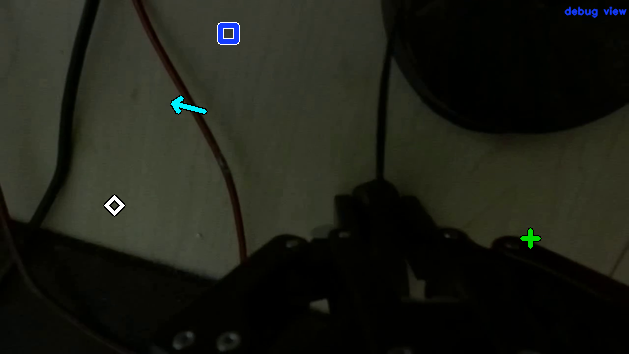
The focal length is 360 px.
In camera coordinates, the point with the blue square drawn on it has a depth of 0.145 meters.
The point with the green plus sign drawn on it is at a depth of 0.174 meters.
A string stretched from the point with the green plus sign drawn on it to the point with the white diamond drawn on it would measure 0.197 meters.
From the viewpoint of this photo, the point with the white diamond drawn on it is 0.165 meters away.
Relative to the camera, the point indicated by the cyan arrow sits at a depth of 0.153 meters.
